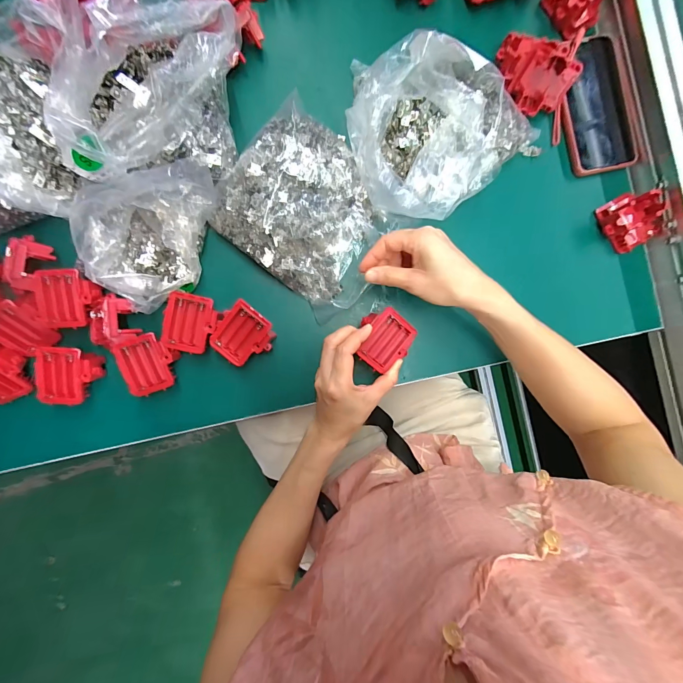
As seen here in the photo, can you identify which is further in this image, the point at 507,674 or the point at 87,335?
the point at 87,335

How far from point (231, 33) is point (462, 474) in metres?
0.507

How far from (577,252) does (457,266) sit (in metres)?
0.226

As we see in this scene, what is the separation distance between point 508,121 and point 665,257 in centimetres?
25.7

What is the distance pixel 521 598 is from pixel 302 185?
1.329ft

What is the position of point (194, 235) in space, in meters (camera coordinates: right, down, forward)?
(-0.176, -0.127, 0.390)

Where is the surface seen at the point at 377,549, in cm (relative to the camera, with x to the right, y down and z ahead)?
(3.1, 17.9, 27.9)

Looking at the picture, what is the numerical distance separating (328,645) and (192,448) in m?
1.096

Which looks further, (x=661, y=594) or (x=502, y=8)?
(x=502, y=8)

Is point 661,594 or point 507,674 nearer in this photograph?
point 507,674

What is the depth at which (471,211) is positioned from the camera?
1.457 feet

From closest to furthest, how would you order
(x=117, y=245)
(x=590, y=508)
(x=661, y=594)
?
(x=661, y=594) → (x=590, y=508) → (x=117, y=245)

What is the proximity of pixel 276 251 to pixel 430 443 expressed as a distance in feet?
1.089

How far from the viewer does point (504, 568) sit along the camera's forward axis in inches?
8.38

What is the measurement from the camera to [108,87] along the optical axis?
335mm

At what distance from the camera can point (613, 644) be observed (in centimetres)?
16.8

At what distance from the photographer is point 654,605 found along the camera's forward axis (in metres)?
0.183

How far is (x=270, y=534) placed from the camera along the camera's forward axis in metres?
0.374

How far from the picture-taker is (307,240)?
0.389 m

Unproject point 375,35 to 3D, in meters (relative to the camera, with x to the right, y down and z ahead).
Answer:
(0.043, -0.394, 0.420)

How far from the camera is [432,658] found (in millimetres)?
180

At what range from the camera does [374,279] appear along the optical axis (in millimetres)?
348

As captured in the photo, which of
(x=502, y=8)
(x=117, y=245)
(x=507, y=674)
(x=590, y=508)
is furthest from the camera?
(x=502, y=8)
